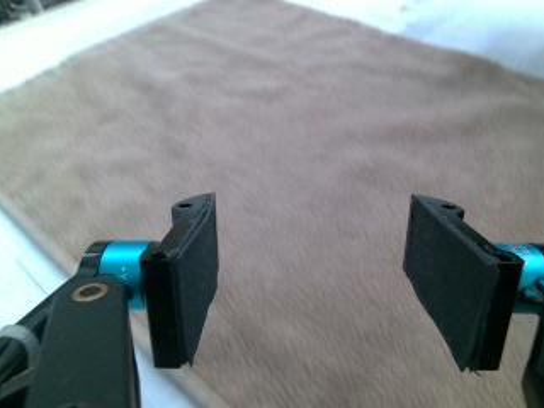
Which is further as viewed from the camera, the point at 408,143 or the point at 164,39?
the point at 164,39

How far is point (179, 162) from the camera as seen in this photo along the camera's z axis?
249mm

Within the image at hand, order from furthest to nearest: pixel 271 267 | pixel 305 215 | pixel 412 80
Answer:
pixel 412 80
pixel 305 215
pixel 271 267

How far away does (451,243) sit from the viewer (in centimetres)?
8.3

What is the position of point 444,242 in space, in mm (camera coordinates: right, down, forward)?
(40, 9, 85)

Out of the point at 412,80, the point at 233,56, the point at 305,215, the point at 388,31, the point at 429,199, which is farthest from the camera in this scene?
the point at 388,31

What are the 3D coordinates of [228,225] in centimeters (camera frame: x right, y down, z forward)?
(-2.5, 1.2, 21.4)

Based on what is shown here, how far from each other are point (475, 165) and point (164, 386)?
0.226 metres

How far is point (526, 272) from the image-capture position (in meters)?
0.075

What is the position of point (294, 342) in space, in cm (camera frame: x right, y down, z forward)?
(1.1, 6.4, 16.9)

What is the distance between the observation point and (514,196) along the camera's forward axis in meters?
0.226

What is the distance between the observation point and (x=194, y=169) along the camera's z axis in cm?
24.4

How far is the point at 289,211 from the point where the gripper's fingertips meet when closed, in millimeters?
107

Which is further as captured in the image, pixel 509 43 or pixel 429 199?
pixel 509 43

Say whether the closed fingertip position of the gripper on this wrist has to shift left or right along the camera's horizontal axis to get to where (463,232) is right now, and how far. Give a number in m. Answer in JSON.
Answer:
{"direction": "right", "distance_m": 0.031}

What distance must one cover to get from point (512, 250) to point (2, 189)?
27.3cm

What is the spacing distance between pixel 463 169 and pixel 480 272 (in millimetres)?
194

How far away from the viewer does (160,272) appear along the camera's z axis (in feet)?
0.235

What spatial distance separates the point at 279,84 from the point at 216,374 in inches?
9.07

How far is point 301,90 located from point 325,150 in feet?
0.241

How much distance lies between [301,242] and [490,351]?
137mm

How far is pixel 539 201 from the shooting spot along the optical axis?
0.223m

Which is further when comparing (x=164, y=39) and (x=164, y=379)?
(x=164, y=39)

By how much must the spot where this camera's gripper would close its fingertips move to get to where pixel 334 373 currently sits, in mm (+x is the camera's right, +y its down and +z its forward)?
(16, 66, 47)

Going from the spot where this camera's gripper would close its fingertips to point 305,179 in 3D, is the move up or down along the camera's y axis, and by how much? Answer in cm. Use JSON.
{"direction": "up", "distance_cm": 2.3}

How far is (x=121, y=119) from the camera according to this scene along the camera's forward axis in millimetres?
281

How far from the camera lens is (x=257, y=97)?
0.296m
